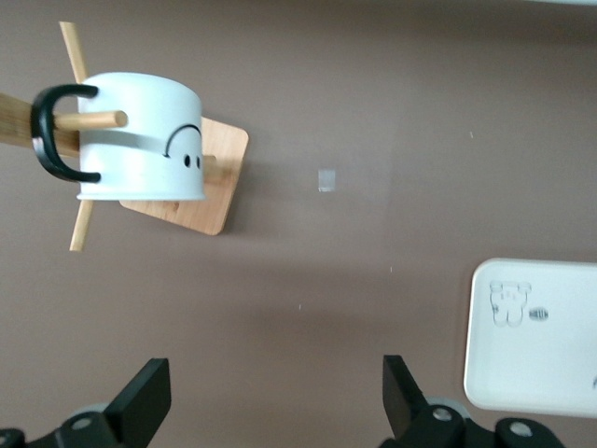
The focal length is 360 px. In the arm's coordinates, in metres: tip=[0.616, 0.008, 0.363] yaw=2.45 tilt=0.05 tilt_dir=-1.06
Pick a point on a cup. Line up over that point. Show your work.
Cup: at (147, 159)
Going straight down, the gripper lands at: (307, 252)
Error right in the image: about -0.099 m
Error up in the image: about 0.106 m
Image right, in the arm's axes = (cos(yaw), sin(yaw)) = (cos(2.45), sin(2.45)) = (-0.770, 0.638)
Image up, in the arm's axes = (-sin(yaw), cos(yaw)) = (-0.638, -0.770)
Move = error right * image right + error up * image up = -0.099 * (-0.770, 0.638) + 0.106 * (-0.638, -0.770) = (0.009, -0.145) m
New position = tip + move = (0.616, 0.008) + (0.009, -0.145) = (0.625, -0.137) m
Length of the move = sqrt(0.009^2 + (-0.145)^2) = 0.145 m
Lined up already (within 0.02 m)? 0.145 >= 0.02, so no
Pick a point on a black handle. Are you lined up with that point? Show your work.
Black handle: at (42, 109)
Going straight down, the gripper lands at: (307, 252)
Error right in the image: about -0.147 m
Error up in the image: about 0.133 m
Image right, in the arm's axes = (cos(yaw), sin(yaw)) = (cos(2.45), sin(2.45)) = (-0.770, 0.638)
Image up, in the arm's axes = (-sin(yaw), cos(yaw)) = (-0.638, -0.770)
Move = error right * image right + error up * image up = -0.147 * (-0.770, 0.638) + 0.133 * (-0.638, -0.770) = (0.028, -0.196) m
New position = tip + move = (0.616, 0.008) + (0.028, -0.196) = (0.644, -0.188) m
Length of the move = sqrt(0.028^2 + (-0.196)^2) = 0.198 m
Lined up (within 0.02 m)? 0.198 >= 0.02, so no
